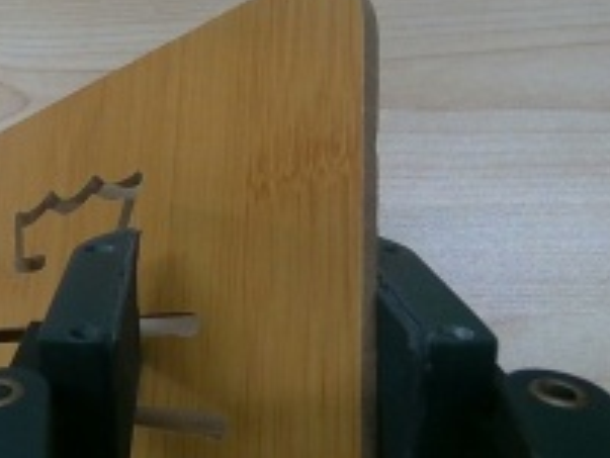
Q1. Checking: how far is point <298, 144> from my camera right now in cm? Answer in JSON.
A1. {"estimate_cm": 9.0}

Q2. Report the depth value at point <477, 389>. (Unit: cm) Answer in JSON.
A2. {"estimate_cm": 7.5}

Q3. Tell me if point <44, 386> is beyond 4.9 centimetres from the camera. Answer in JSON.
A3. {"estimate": true}

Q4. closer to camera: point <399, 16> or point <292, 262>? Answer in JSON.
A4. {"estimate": "point <292, 262>"}

